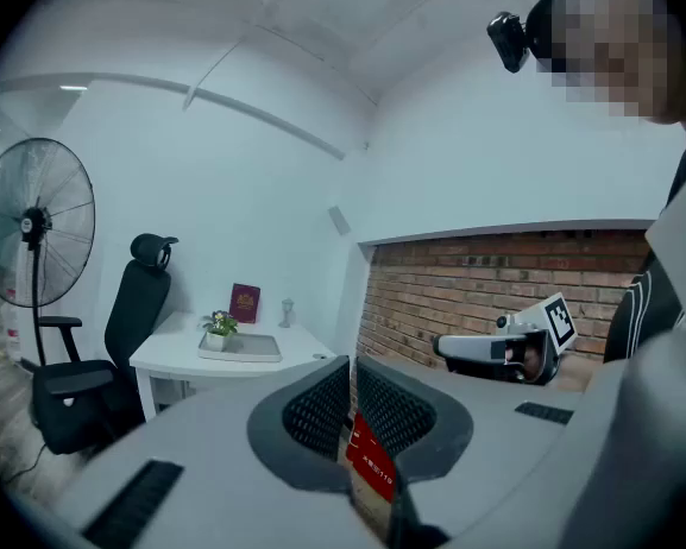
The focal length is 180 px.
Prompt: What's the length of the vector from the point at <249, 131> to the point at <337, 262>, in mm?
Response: 1077mm.

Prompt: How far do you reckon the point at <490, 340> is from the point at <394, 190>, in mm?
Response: 1085mm.

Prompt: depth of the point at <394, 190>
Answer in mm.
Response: 1036mm.

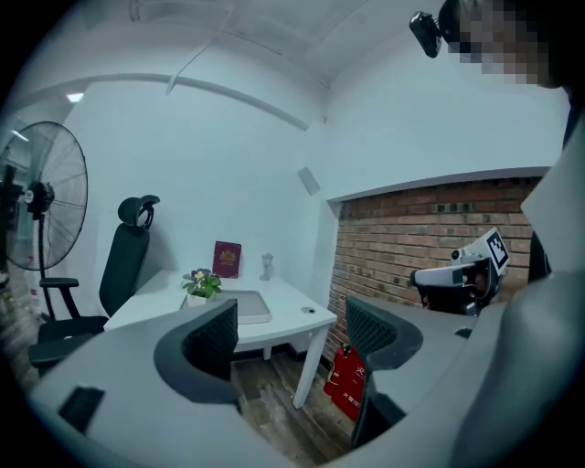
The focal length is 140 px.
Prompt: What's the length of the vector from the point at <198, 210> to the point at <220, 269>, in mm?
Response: 377mm.

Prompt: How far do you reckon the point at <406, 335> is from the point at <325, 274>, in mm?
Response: 1057mm.

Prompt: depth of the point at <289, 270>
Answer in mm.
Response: 1043mm.

